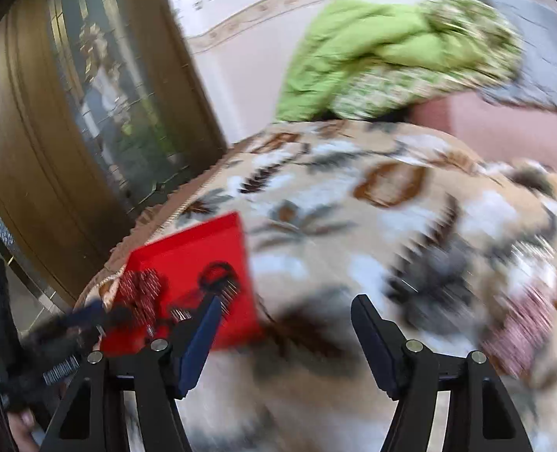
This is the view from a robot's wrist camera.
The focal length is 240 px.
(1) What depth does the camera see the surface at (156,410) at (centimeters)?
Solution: 4.5 cm
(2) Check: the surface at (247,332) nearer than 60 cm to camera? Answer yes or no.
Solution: yes
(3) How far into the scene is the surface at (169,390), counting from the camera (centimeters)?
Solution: 5.7 cm
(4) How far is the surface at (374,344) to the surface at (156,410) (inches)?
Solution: 3.2 in
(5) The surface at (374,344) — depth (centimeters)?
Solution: 8.1 cm
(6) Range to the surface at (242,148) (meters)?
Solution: 0.709 m
